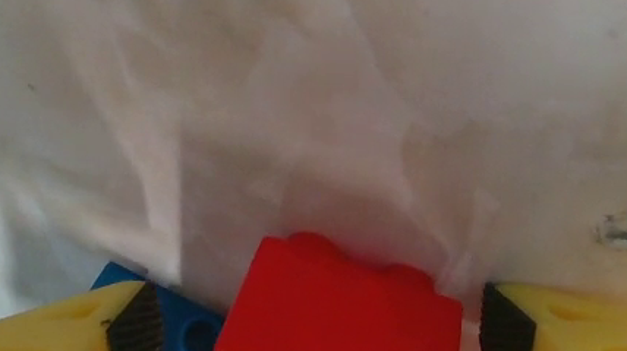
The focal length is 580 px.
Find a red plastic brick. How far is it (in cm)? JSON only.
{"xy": [336, 335], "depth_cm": 7.5}
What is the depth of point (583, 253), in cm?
7.9
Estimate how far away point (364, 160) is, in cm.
7.9
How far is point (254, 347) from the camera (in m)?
0.073
